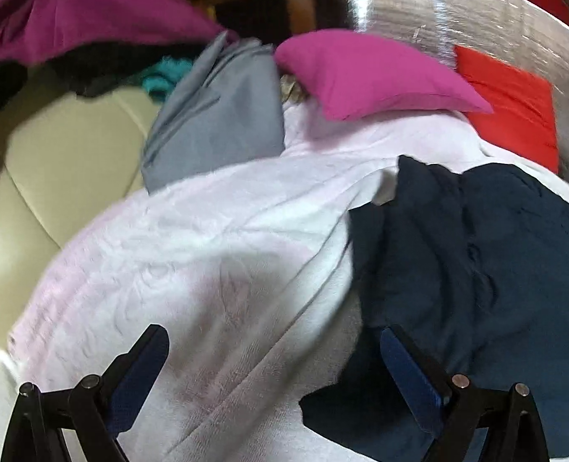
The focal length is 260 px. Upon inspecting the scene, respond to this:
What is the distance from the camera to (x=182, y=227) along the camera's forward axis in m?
0.294

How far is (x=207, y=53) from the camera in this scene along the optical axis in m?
0.390

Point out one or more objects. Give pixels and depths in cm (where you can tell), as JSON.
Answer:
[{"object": "magenta pillow", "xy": [364, 75], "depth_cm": 31.5}, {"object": "grey folded cloth", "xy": [222, 117], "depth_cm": 39.8}, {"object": "cream sofa", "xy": [42, 184]}, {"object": "red cushion", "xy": [512, 100]}, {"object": "dark navy garment", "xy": [482, 284], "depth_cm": 13.3}]

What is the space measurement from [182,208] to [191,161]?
98 millimetres

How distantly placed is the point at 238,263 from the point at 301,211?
3.59 inches

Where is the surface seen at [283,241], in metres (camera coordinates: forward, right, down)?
(0.249, -0.001, 0.010)

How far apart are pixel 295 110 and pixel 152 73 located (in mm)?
283

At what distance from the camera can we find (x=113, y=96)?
340mm

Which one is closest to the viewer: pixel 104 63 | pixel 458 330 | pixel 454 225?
pixel 458 330

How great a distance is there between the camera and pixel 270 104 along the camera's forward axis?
42.2 centimetres

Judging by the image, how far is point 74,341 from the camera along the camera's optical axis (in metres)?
0.187

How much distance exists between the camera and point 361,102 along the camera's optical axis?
31.6cm

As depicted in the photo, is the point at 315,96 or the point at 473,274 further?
the point at 315,96

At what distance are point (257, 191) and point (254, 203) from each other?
0.027m

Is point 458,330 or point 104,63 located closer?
point 458,330

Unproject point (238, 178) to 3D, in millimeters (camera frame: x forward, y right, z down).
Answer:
(359, -64, -76)

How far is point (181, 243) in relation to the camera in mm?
272

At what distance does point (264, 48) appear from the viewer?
46.1 centimetres
